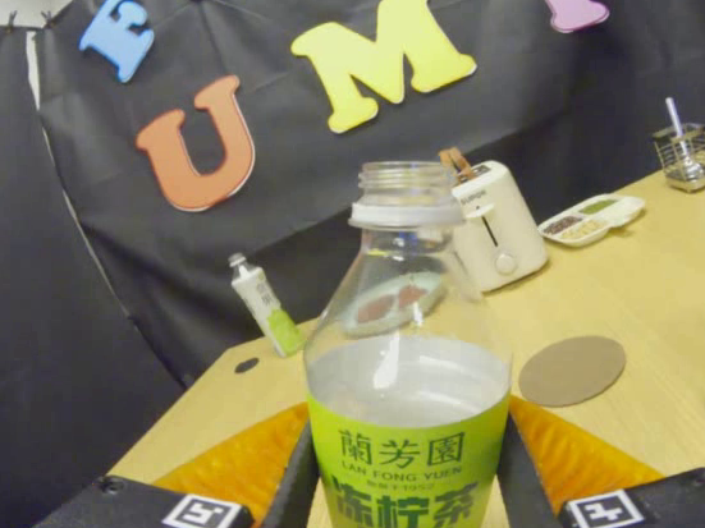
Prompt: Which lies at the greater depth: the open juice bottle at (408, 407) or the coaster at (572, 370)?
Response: Probably the coaster.

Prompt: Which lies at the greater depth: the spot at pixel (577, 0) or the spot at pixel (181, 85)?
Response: Probably the spot at pixel (181, 85).

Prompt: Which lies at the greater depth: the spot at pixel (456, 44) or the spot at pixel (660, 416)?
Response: Probably the spot at pixel (456, 44).

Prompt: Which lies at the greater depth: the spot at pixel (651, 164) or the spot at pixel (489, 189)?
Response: Probably the spot at pixel (651, 164).

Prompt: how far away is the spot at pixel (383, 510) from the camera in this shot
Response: Estimated at 0.097 meters.

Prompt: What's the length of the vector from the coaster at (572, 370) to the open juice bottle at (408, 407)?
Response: That's roughly 0.264 meters.

